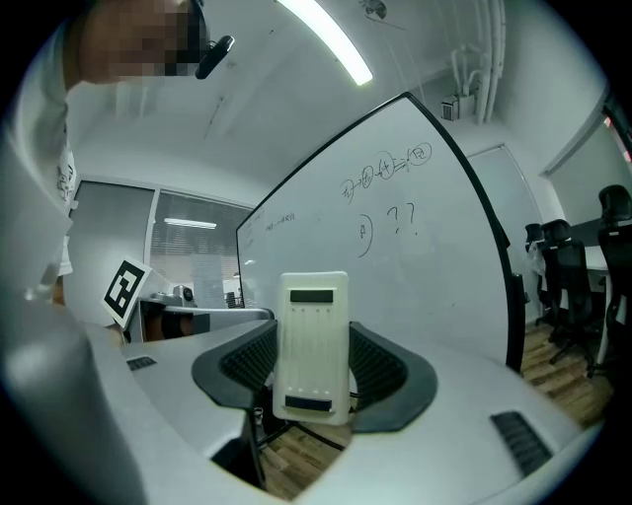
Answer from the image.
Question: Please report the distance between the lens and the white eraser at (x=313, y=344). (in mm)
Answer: 92

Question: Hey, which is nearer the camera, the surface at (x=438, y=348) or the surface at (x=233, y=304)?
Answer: surface at (x=438, y=348)

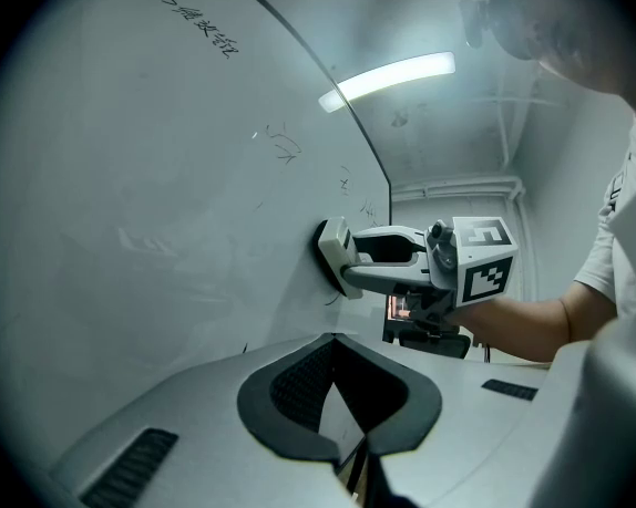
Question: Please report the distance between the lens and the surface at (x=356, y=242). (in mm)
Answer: 227

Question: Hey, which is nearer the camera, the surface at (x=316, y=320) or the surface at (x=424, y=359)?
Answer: surface at (x=424, y=359)

